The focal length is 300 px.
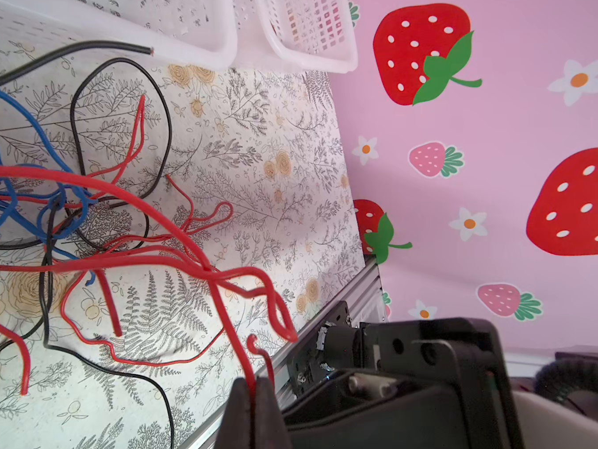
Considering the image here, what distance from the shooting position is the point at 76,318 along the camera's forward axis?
0.695 ft

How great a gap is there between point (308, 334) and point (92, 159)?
376 millimetres

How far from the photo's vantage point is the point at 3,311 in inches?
6.88

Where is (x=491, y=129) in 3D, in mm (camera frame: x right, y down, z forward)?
(341, -162, 600)

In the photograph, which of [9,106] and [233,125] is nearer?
[9,106]

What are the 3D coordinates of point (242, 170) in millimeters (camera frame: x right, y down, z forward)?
(-80, -68, 394)

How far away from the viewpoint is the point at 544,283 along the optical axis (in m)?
0.615

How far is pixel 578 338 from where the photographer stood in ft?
2.000

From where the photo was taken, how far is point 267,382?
0.087 m

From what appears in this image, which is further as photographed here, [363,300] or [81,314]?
[363,300]

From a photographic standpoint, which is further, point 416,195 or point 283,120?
point 416,195

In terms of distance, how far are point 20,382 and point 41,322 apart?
0.038m

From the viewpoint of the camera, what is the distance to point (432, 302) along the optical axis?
28.46 inches

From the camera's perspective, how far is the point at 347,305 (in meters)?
0.603

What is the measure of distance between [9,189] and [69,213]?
0.135 ft

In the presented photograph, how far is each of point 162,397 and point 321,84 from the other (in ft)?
1.916

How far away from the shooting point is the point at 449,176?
649mm

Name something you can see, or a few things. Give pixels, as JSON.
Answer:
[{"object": "cables", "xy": [57, 206]}, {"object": "red cable", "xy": [231, 322]}]
